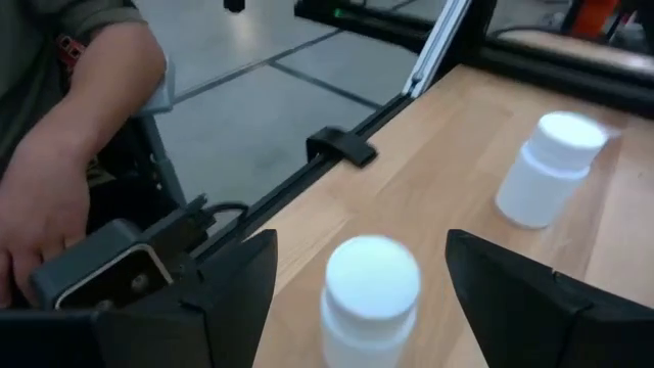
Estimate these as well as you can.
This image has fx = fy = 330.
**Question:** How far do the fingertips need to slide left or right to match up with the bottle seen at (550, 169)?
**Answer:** right: 12cm

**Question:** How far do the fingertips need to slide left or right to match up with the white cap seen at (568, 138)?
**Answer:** right: 13cm

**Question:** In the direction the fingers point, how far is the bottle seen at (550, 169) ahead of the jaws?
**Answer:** roughly 9cm

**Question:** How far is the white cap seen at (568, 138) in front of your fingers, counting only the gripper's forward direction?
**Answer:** roughly 9cm

